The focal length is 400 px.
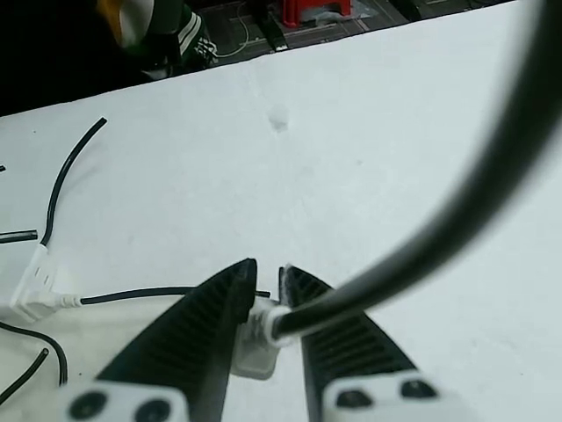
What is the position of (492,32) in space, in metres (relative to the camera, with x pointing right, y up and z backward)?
(0.225, 0.181, -0.417)

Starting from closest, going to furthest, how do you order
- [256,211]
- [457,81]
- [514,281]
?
[514,281] < [256,211] < [457,81]

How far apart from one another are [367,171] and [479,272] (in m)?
0.111

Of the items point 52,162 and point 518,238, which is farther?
point 52,162

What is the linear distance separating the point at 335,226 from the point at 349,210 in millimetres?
18

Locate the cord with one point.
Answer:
(421,237)

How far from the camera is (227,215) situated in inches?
12.38

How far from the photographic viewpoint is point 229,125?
370 millimetres

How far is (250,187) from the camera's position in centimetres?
32.8

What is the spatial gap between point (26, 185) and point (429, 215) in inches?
13.34

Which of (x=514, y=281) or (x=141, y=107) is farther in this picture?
(x=141, y=107)

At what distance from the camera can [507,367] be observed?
0.236 meters

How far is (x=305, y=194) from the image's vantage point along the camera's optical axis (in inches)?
12.57

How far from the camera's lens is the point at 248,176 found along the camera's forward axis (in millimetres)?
335

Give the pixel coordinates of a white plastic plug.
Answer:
(256, 352)

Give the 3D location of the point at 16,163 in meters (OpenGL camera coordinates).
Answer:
(-0.240, 0.039, -0.368)

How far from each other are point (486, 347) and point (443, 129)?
18.4 centimetres

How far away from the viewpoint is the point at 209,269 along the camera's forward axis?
290 millimetres

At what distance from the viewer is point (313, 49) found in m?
0.423
